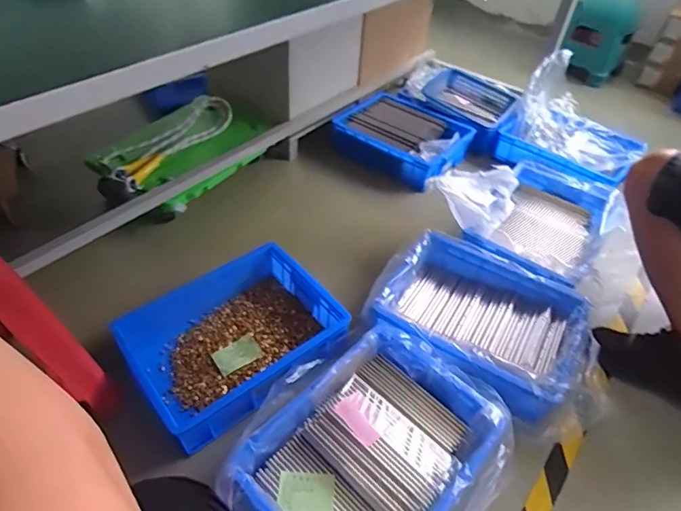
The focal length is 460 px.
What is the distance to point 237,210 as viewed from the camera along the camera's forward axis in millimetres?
1334

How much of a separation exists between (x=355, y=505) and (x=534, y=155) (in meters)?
1.171

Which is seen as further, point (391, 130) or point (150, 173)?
point (391, 130)

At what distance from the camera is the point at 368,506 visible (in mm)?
746

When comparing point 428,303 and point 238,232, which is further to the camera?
point 238,232

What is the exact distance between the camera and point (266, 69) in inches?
49.49

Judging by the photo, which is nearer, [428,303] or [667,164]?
[667,164]

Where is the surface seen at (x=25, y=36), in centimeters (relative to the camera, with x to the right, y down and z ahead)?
(-46.1, -32.0, 66.8)

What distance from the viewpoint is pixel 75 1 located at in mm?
666

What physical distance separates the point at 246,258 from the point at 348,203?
463mm

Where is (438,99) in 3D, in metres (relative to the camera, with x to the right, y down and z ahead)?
(0.343, -0.547, 1.604)

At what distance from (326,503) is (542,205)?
1.000 m

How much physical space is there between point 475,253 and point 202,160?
2.465 feet

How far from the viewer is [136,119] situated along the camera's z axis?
1314 mm

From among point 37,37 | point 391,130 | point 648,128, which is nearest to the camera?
point 37,37

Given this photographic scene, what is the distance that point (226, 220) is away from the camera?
4.332ft

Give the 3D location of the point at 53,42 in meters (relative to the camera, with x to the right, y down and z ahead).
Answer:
(-0.451, -0.334, 0.717)

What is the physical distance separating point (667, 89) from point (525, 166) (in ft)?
3.430

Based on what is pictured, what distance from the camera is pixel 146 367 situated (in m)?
0.906

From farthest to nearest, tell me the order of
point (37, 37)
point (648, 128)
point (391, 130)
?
1. point (648, 128)
2. point (391, 130)
3. point (37, 37)

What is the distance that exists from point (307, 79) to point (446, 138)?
0.465 meters

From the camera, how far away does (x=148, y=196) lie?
3.509 ft

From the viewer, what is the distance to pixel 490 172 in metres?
1.166
